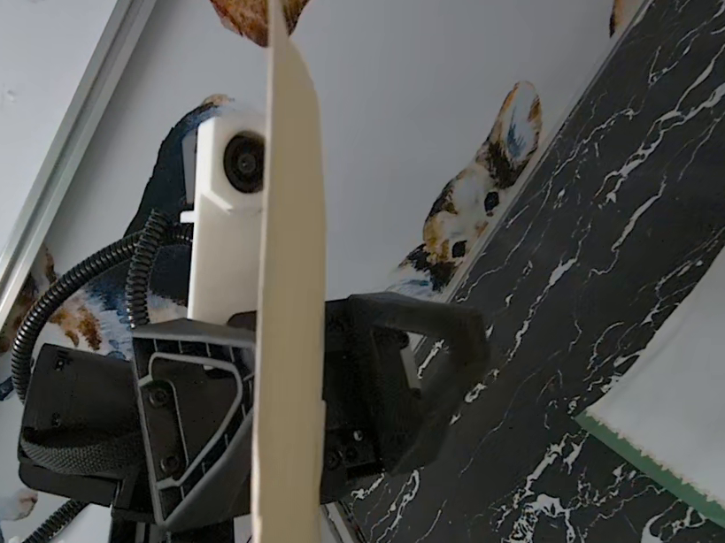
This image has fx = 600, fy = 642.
Input: As seen in the photo, which lies farther from the camera: the surface at column 104, row 420 or the surface at column 480, row 509?
Output: the surface at column 480, row 509
Input: As seen in the photo, which lies farther from the camera: the surface at column 50, row 191 or the surface at column 587, row 28?
Output: the surface at column 587, row 28
Input: As seen in the photo, which lies farther from the camera: the surface at column 175, row 360 or the surface at column 702, row 441?
Output: the surface at column 702, row 441
Input: depth of the surface at column 3, row 53
Output: 523 mm
Input: What is the distance between the surface at column 3, row 53 and the surface at column 480, row 509, measured point to point?
Output: 568 mm
